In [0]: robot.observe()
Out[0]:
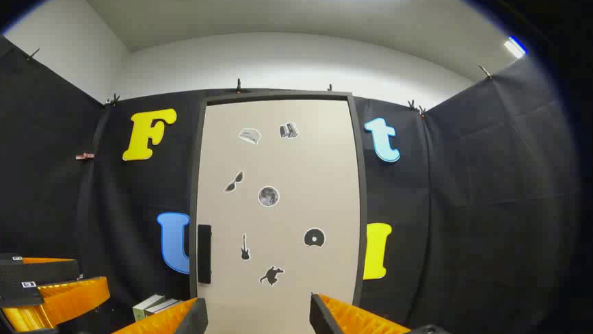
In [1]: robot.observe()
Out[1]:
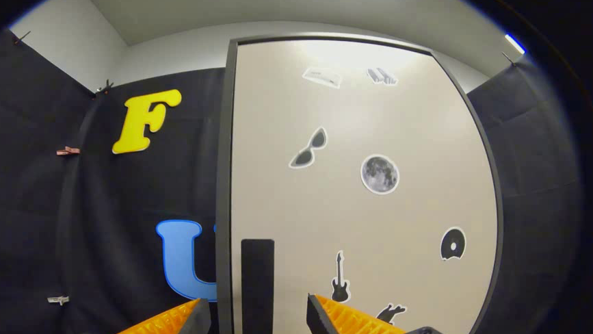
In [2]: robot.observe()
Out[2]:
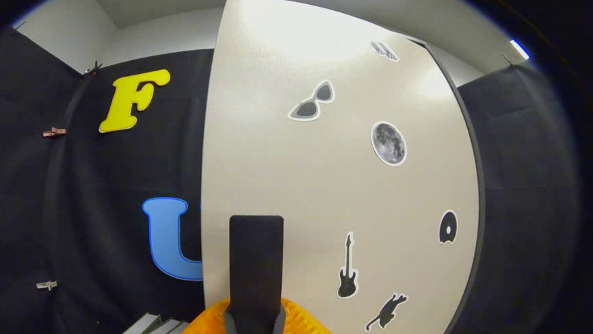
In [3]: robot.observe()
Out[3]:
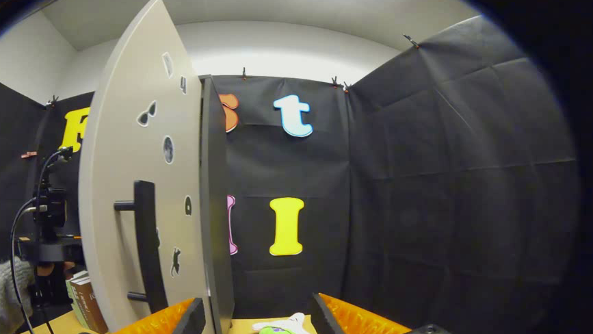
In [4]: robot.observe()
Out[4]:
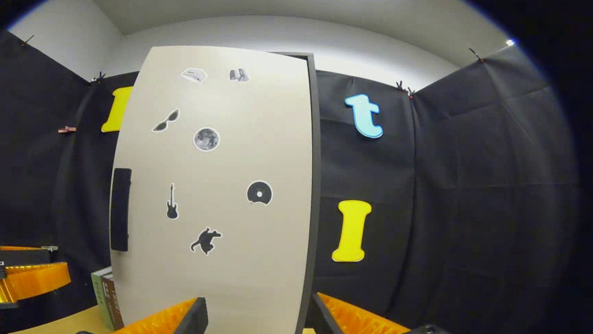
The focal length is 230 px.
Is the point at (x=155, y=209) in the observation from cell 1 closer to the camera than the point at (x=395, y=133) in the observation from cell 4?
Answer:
Yep
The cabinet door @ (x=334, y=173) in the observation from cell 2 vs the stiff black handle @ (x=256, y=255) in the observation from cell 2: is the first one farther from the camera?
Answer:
Yep
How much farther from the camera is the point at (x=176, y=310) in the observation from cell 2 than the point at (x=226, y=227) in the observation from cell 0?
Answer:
8.2 centimetres
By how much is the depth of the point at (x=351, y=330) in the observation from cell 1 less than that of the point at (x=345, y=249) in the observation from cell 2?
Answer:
7.1 centimetres
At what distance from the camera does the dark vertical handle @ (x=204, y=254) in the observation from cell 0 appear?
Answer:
34.8 centimetres
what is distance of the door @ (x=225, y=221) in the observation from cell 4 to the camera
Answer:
27.1 centimetres
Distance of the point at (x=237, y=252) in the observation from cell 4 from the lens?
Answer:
26.8 centimetres
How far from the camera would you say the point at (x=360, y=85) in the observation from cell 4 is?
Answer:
97.7 centimetres
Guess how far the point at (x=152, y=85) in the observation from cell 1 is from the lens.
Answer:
70.4 centimetres
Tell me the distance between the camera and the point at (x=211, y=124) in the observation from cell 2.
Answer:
14.8 centimetres
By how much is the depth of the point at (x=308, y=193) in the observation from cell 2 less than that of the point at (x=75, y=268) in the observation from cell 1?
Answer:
22.9 centimetres
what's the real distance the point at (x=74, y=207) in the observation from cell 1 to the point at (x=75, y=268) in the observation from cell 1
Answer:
26.1 centimetres
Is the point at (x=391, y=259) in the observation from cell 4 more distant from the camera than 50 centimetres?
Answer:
Yep
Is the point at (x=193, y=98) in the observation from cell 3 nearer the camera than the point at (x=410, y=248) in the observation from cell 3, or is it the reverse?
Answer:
The point at (x=193, y=98) in the observation from cell 3
